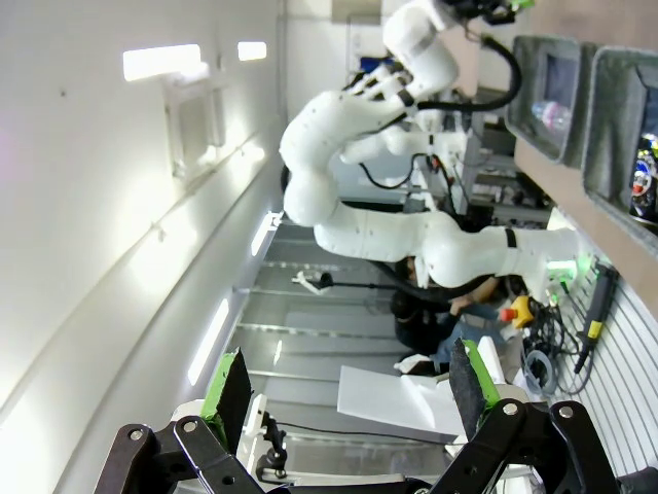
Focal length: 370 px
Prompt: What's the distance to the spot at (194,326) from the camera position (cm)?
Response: 307.8 cm

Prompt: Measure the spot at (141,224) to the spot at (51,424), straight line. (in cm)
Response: 135.9 cm

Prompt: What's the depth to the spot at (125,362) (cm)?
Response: 208.3 cm

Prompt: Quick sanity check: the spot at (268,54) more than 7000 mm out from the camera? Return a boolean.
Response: false

